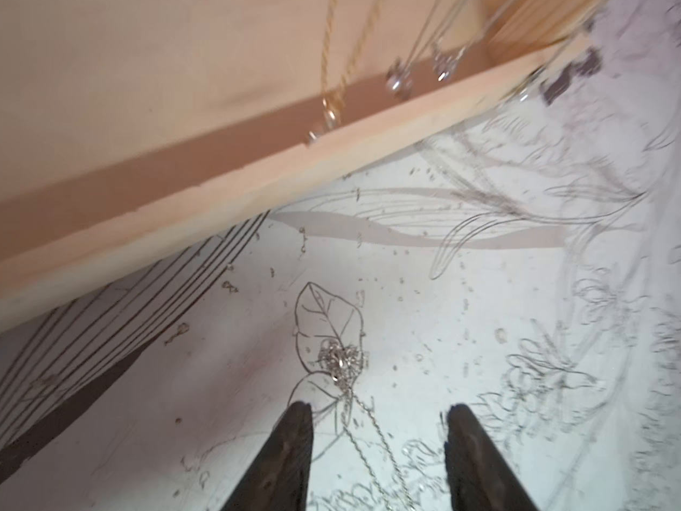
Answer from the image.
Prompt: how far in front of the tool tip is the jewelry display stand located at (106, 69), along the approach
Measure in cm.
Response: 8.6 centimeters from the fingertips.

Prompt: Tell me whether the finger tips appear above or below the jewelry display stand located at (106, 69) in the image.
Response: The finger tips appear below the jewelry display stand located at (106, 69) in the image.

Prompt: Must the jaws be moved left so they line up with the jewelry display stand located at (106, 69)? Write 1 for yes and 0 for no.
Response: 1

